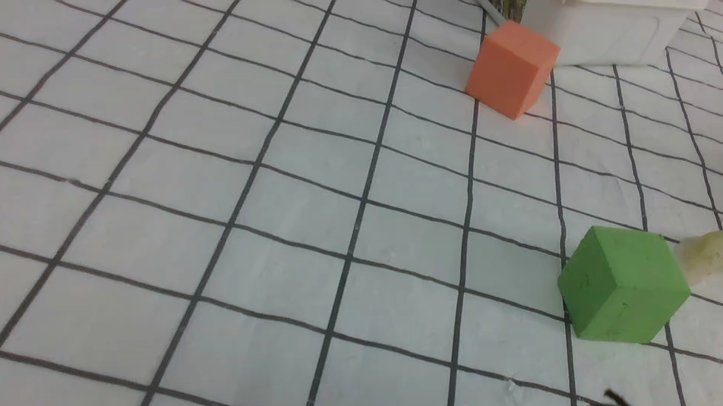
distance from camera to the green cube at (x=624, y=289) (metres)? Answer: ~0.27 metres.
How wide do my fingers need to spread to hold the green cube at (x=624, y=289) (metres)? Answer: ~0.06 metres.
